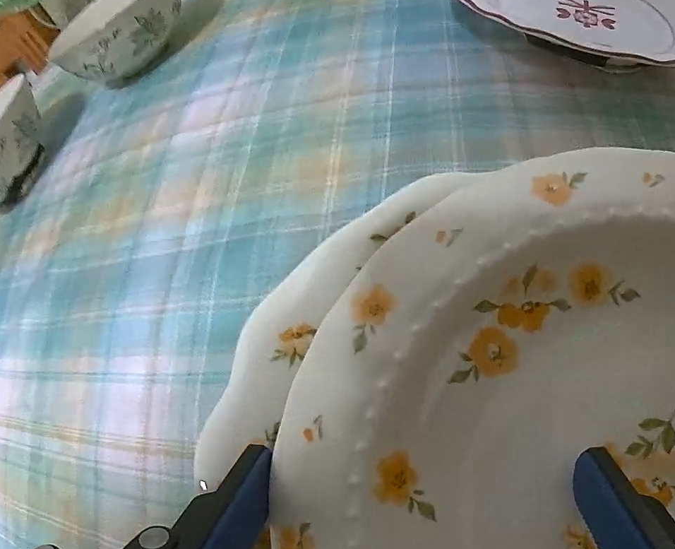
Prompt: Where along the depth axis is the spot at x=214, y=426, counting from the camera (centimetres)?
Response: 11.5

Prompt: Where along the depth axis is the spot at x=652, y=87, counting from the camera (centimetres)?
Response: 17.2

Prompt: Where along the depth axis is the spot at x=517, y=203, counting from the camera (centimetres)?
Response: 11.1

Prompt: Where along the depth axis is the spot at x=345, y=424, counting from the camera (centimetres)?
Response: 10.1

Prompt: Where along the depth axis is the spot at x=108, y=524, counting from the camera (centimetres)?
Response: 15.3

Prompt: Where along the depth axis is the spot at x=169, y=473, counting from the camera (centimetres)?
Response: 15.5

